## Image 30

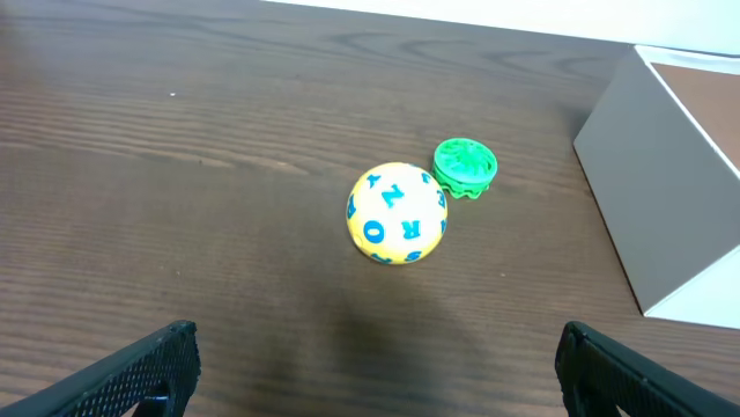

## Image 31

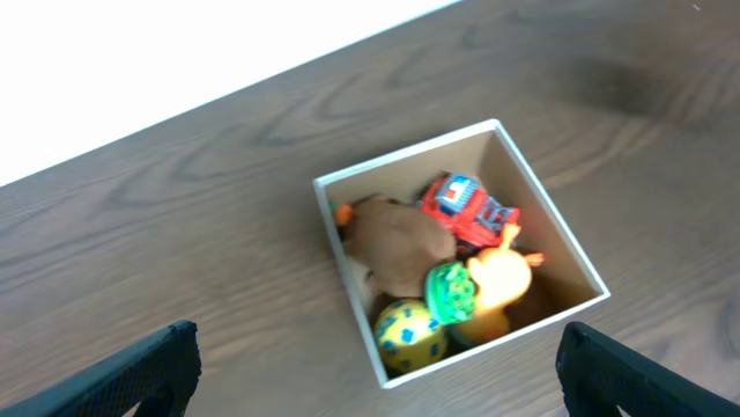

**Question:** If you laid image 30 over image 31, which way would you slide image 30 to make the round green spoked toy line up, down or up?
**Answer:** down

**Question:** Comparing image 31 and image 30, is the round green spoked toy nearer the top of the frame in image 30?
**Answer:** yes

